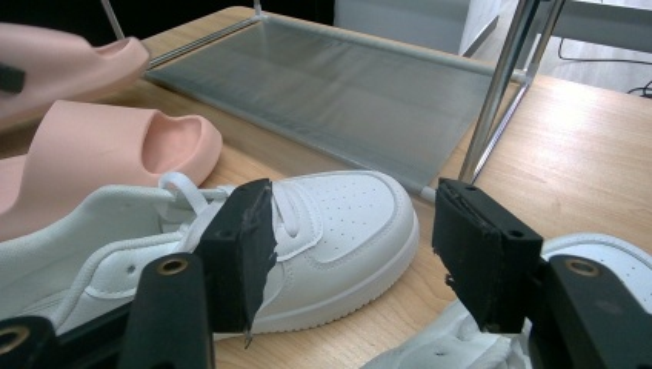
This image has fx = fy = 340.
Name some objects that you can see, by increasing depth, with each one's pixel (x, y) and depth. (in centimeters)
- white sneaker: [452, 340]; 11.7 cm
- white sneaker: [343, 239]; 19.7 cm
- pink slide sandal: [77, 149]; 25.9 cm
- pink slide sandal: [46, 66]; 33.2 cm

